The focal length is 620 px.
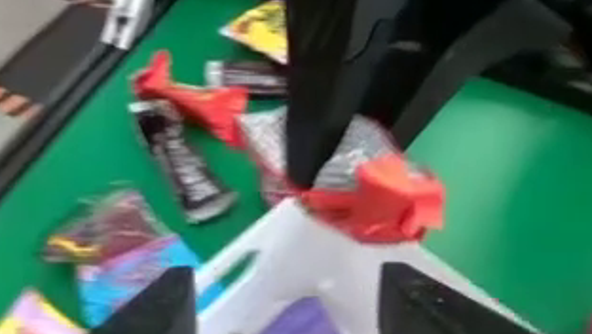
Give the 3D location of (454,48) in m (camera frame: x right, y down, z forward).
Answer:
(0.044, -0.034, 0.185)

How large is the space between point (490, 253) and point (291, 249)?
0.453 feet

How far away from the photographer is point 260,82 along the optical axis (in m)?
0.410

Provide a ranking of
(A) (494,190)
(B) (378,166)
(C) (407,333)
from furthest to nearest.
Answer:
(A) (494,190), (B) (378,166), (C) (407,333)

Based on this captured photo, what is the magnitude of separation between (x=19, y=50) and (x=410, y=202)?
1.573 meters

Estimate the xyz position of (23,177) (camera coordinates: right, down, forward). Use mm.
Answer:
(-154, 6, 332)

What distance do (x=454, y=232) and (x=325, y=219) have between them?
22.2 centimetres

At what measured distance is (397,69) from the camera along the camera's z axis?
194 mm

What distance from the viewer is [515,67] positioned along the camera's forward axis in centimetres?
46.5

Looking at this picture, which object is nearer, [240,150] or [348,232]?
[348,232]

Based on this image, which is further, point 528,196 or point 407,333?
point 528,196

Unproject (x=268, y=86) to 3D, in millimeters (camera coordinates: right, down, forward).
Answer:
(-20, -53, 411)

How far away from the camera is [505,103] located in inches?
18.12

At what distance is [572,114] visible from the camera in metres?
0.466

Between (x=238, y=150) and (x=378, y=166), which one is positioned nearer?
(x=378, y=166)

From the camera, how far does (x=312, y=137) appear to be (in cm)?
17.4

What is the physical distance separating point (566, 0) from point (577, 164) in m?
0.253

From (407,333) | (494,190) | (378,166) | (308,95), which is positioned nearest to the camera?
(407,333)

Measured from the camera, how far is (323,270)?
29.6 centimetres

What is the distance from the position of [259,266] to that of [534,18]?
15.2 cm

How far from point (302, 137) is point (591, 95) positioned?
0.354m

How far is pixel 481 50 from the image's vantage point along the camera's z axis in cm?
18.8

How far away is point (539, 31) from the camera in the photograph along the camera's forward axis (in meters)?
0.187
